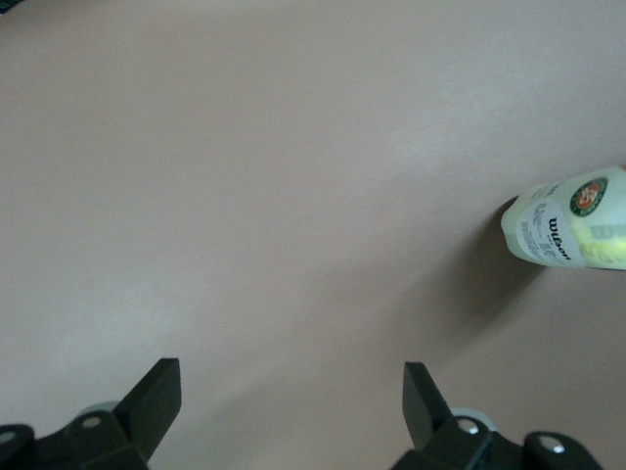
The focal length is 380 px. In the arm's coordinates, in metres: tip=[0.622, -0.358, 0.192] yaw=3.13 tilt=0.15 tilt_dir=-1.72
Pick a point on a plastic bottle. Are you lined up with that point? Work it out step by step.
Plastic bottle: pixel (568, 224)
Spot straight below the gripper: (301, 318)
Gap right in the image ≈ 0.191 m
Gap up in the image ≈ 0.076 m
Image right, in the arm's axes = (cos(yaw), sin(yaw)) = (cos(3.13), sin(3.13)) = (-1.000, 0.012)
Image up, in the arm's axes = (-sin(yaw), cos(yaw)) = (-0.012, -1.000)
Move = gap right × image right + gap up × image up = 0.191 × (-1.000, 0.012) + 0.076 × (-0.012, -1.000) = (-0.192, -0.074) m
Target = tip + move = (0.622, -0.358) + (-0.192, -0.074) = (0.430, -0.432) m
Distance to move = √((-0.192)² + (-0.074)²) = 0.206 m
Lined up (within 0.02 m)? 0.206 ≥ 0.02, so no
